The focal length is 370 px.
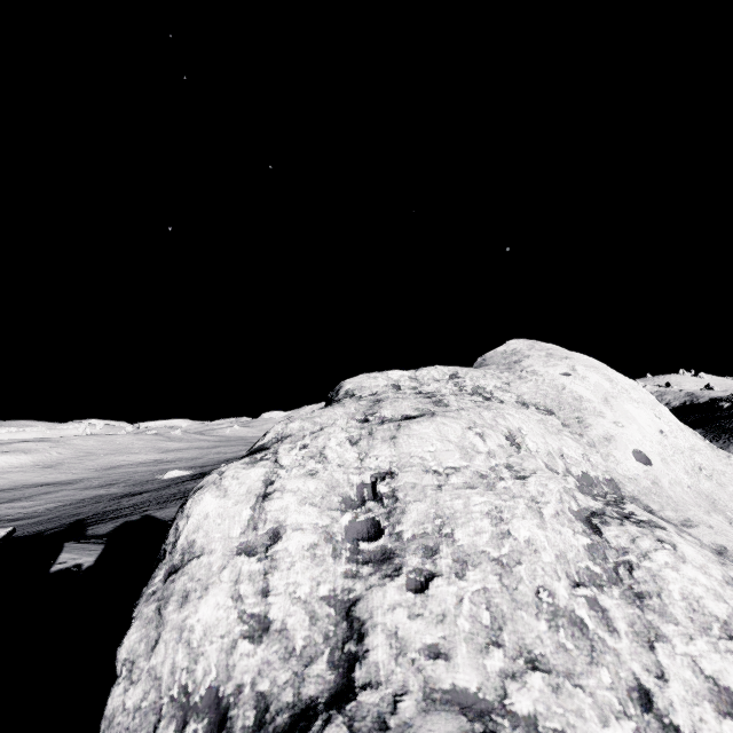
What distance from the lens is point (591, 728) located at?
1.89 feet

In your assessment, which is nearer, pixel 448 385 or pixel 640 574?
pixel 640 574

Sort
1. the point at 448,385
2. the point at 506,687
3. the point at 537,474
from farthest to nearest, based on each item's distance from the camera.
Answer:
the point at 448,385, the point at 537,474, the point at 506,687

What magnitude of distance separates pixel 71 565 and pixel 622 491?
14.7m

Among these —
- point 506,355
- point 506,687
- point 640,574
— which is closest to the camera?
point 506,687

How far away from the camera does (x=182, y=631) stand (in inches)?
30.0

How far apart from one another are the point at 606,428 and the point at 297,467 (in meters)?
1.29

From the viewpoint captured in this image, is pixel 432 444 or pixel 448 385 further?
pixel 448 385

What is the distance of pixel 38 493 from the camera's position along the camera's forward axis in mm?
60531

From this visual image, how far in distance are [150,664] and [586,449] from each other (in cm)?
148

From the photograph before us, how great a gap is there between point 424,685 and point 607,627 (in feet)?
1.29

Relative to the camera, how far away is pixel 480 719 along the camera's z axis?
22.2 inches

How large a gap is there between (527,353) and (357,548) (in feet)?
6.08

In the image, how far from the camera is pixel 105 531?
76.9ft

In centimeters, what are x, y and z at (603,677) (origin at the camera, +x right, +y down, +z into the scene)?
(42, 55, 65)

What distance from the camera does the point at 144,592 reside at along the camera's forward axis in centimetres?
91

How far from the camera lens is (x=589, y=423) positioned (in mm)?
1558

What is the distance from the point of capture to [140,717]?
0.71 m

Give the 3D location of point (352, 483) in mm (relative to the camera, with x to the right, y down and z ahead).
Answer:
(-40, 324, 1012)

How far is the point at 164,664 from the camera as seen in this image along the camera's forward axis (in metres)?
0.74

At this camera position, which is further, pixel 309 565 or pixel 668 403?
pixel 668 403

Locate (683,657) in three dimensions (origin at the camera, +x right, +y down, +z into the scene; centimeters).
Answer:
(58, 54, 68)

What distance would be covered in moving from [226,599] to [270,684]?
197 millimetres
